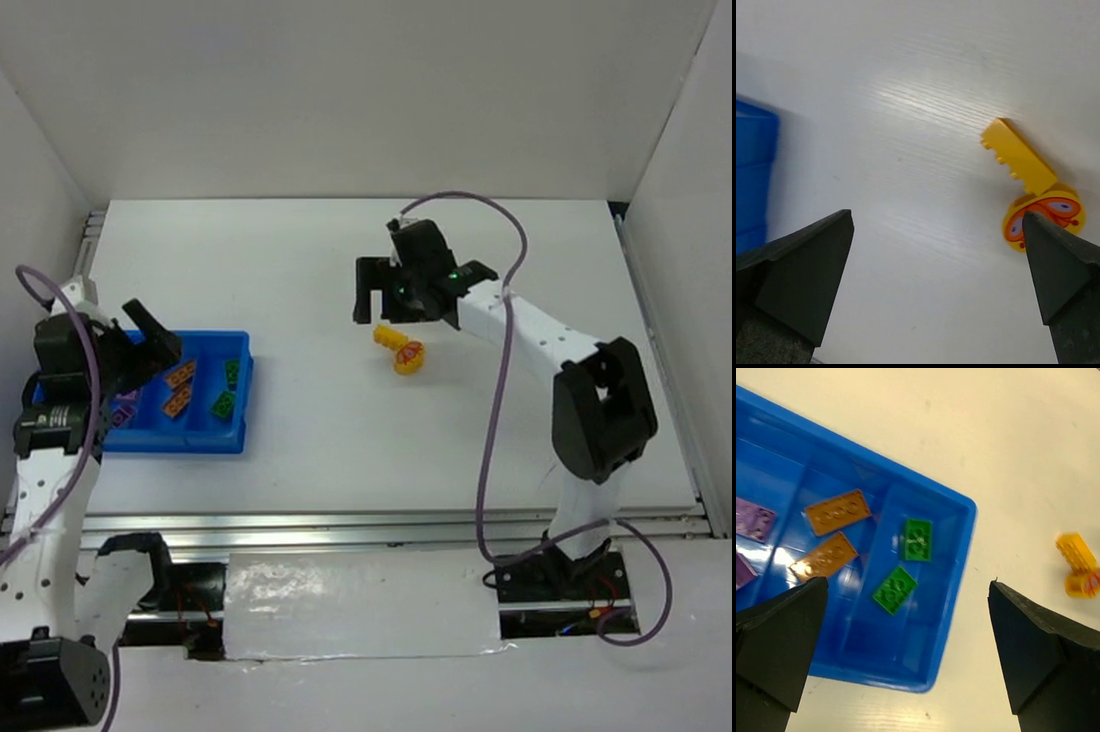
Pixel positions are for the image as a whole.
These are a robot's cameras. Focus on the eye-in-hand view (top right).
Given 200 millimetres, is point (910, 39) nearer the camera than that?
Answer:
nope
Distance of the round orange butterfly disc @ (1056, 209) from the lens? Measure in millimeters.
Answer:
209
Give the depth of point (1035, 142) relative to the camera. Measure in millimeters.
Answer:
235
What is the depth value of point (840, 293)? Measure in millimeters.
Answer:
348
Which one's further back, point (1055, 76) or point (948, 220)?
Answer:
point (948, 220)
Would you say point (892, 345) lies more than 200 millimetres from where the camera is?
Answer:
yep
